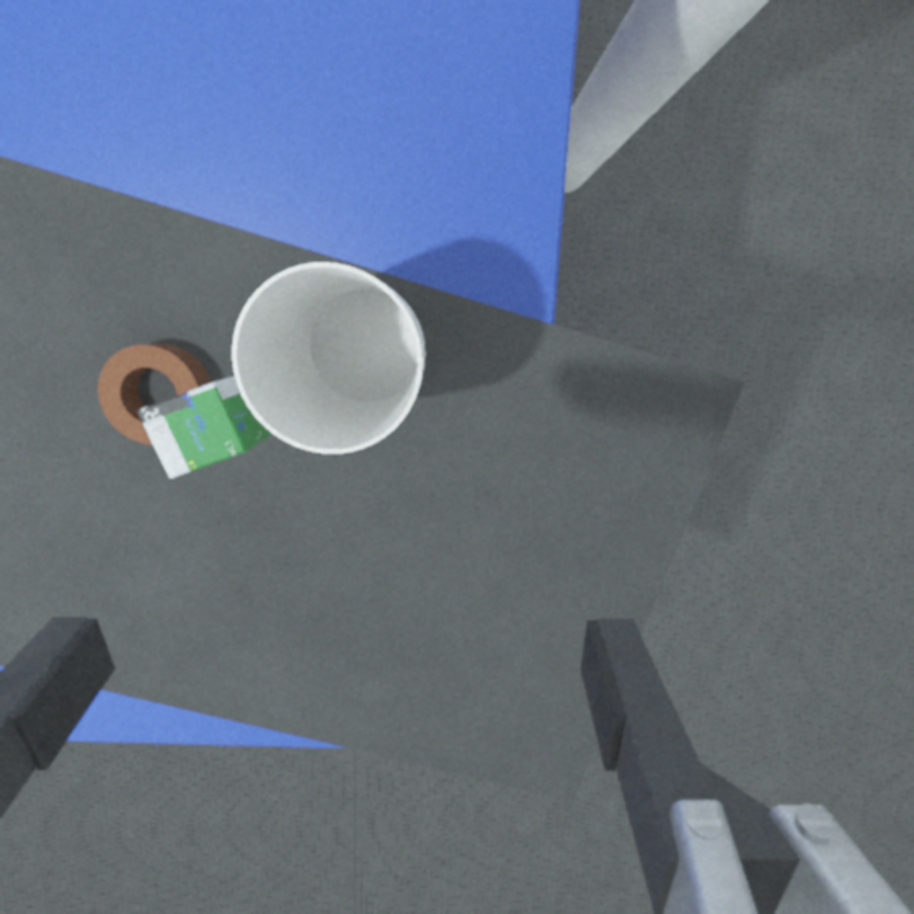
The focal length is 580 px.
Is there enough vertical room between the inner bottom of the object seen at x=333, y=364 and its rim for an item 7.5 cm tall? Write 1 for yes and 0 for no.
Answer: 1
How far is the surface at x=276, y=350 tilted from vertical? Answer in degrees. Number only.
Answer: 2
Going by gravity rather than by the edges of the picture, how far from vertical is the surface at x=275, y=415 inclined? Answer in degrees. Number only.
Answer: 1
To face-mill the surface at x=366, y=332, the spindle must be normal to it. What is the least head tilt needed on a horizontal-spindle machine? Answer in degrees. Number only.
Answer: 90
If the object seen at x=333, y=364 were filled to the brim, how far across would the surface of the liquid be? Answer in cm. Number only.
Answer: 7.2
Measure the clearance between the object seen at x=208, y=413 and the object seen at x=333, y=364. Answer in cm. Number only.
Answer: 1.0
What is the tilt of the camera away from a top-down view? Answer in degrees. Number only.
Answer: 14
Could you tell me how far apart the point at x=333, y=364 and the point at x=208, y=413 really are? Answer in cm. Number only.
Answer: 10.9
